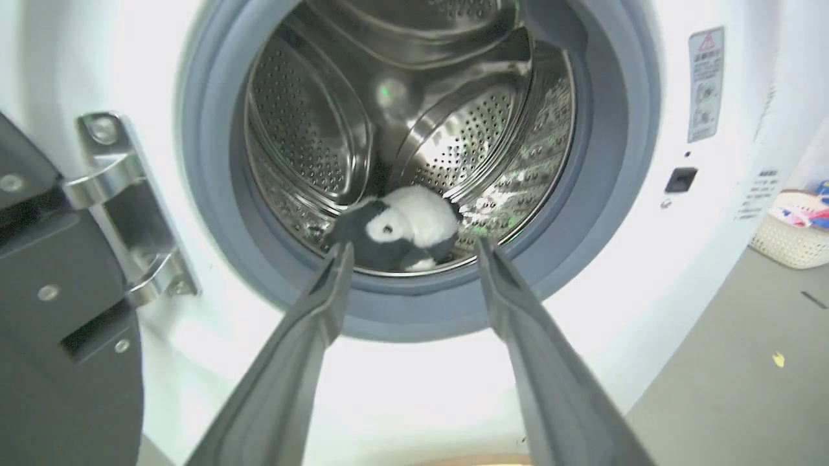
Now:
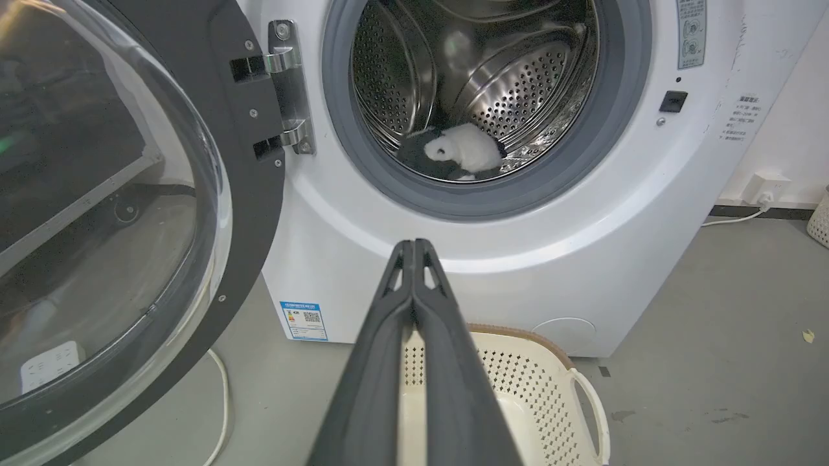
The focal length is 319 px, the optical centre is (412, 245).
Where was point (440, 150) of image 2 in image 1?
[387, 228]
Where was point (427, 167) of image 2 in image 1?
[371, 254]
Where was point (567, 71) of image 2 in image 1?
[515, 114]
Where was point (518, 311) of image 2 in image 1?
[506, 422]
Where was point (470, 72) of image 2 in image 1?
[410, 124]
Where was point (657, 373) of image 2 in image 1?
[655, 441]
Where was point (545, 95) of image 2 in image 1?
[493, 140]
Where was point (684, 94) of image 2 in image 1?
[693, 171]
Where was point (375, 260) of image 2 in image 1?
[315, 402]
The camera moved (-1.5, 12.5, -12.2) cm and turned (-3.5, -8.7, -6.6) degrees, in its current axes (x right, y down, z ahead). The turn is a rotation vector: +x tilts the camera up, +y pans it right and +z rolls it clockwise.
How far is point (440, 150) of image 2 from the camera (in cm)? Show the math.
Same point in image 1: (387, 228)
Lens distortion: small
Corrected for the turn = (387, 228) rotated by (3.5, 8.7, 6.6) degrees = (439, 208)
Disparity in y = 208 - 150 = 58 px
Pixels from centre = 208 - 245 = -37 px
Depth = (focal length * move down - pixels from centre * move ahead) / disparity = (319 * 12.5 - (-37) * (-12.2)) / 58 = (3987.5 - 451.4) / 58 = 3536.1 / 58 = 61.0 cm
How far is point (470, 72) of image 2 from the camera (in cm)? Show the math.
Same point in image 1: (410, 124)
Lens distortion: small
Corrected for the turn = (410, 124) rotated by (3.5, 8.7, 6.6) degrees = (475, 103)
Disparity in y = 103 - 72 = 31 px
Pixels from centre = 103 - 245 = -142 px
Depth = (focal length * move down - pixels from centre * move ahead) / disparity = (319 * 12.5 - (-142) * (-12.2)) / 31 = (3987.5 - 1732.4) / 31 = 2255.1 / 31 = 72.7 cm
